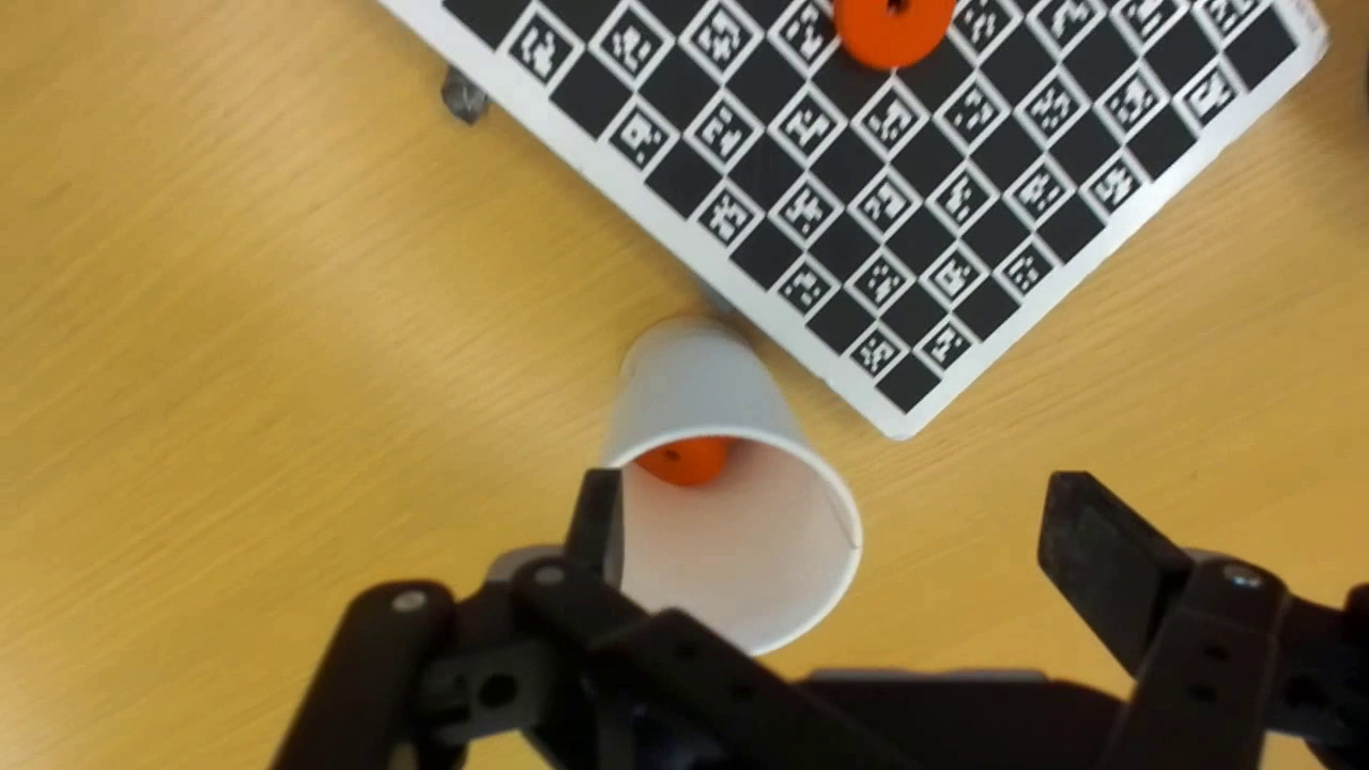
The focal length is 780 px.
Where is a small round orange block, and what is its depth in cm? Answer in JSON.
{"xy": [686, 462], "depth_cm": 31.8}
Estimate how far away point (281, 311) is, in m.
0.302
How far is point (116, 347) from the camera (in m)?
0.305
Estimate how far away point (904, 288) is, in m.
0.292
